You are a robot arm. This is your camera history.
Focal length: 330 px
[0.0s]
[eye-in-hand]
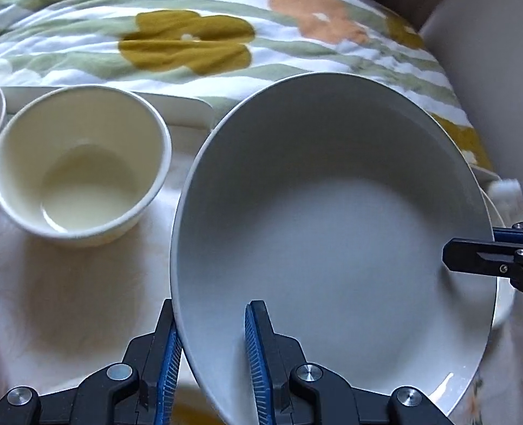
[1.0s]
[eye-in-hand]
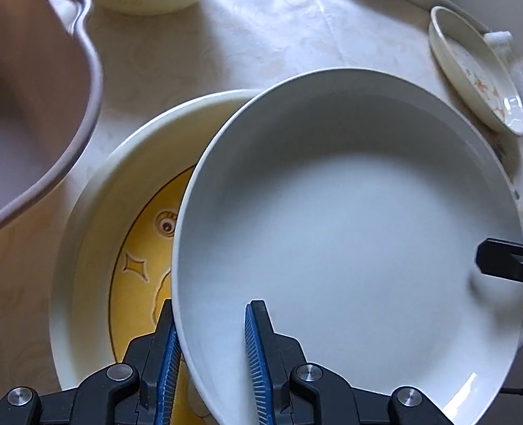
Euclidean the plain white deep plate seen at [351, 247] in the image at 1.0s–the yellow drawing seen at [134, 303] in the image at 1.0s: 0.10 meters
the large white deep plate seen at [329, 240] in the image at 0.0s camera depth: 0.16 meters
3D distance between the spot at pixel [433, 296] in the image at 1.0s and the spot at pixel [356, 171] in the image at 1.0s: 0.08 meters
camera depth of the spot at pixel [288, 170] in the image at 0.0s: 0.15 meters
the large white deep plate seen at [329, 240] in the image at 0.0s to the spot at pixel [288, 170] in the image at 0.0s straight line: 0.04 meters
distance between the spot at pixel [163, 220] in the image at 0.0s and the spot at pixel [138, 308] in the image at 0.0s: 0.07 meters
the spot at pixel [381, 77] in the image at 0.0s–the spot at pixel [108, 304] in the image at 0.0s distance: 0.90 meters
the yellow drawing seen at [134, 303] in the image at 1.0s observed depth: 0.12 meters
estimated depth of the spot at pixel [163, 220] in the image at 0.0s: 0.25 meters
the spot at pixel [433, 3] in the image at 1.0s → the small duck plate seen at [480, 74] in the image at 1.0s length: 0.12 meters
